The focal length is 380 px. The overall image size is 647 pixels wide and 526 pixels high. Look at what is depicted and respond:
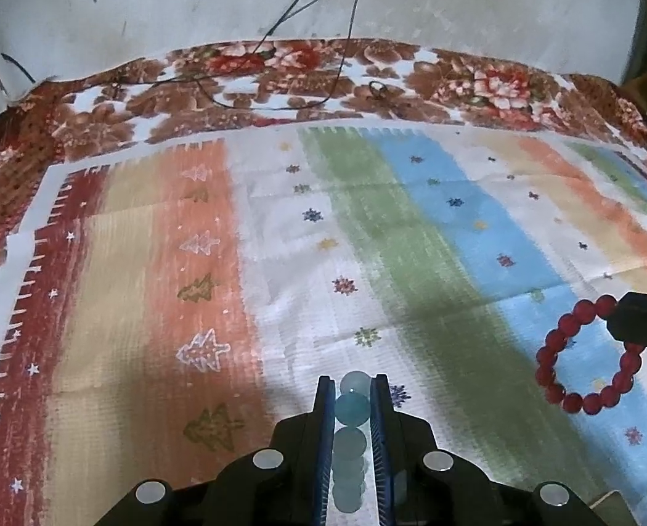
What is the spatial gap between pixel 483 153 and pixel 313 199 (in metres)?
0.34

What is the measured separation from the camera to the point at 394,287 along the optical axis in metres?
0.35

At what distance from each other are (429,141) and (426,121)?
10.9 centimetres

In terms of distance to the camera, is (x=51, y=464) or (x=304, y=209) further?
(x=304, y=209)

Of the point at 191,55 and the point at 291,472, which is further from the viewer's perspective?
the point at 191,55

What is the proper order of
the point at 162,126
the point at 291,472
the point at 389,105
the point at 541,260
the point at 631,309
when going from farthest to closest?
the point at 389,105
the point at 162,126
the point at 541,260
the point at 631,309
the point at 291,472

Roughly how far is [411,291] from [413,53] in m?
0.78

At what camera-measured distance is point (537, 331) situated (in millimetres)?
313

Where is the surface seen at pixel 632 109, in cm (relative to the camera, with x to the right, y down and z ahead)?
(99.5, -54.3, 86.2)

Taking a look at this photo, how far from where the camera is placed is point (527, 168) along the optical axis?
0.57 m

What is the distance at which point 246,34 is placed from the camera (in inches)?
33.00

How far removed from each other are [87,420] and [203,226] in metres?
0.24

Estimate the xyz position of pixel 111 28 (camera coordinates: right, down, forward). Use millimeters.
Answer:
(-553, -614, 727)

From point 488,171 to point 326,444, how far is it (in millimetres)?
565

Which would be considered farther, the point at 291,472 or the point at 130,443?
the point at 130,443

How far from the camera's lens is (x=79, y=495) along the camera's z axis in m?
0.18

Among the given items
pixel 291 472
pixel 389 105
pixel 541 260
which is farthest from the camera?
pixel 389 105

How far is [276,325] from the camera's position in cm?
30.6

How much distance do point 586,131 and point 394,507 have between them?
113.1 centimetres

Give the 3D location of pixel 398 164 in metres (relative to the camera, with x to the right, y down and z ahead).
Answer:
(0.107, -0.144, 0.531)

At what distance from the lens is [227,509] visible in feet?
0.20

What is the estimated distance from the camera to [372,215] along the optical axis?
1.419 ft

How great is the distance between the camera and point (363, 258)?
376 millimetres
